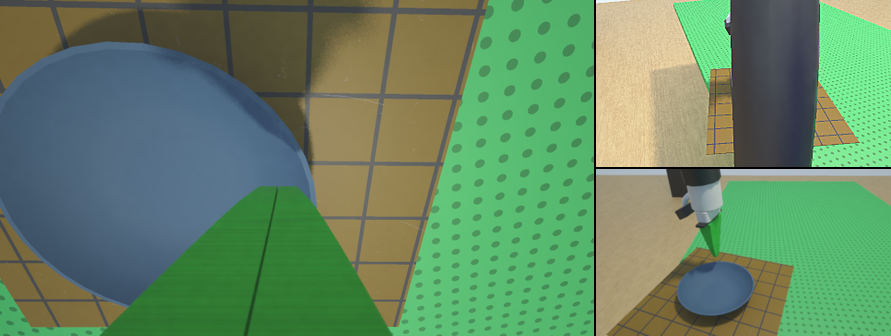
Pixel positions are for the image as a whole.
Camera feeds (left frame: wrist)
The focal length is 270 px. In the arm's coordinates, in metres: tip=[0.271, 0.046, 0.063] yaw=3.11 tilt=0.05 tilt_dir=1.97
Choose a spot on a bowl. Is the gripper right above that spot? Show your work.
Bowl: at (132, 159)
Going straight down, the gripper lands at: (282, 153)
Error right in the picture: about -0.103 m
Error up in the picture: about -0.011 m
Picture right, in the arm's axes = (cos(yaw), sin(yaw)) = (cos(3.11), sin(3.11)) = (-1.000, 0.032)
Picture up, in the arm's axes = (-sin(yaw), cos(yaw)) = (-0.032, -1.000)
Move = error right * picture right + error up * picture up = -0.103 * (-1.000, 0.032) + (-0.011) * (-0.032, -1.000) = (0.103, 0.008) m
Goal = tip + move = (0.271, 0.046) + (0.103, 0.008) = (0.374, 0.054) m
Distance to move = sqrt(0.103^2 + 0.008^2) = 0.103 m
Lined up (within 0.02 m)? 0.103 >= 0.02, so no
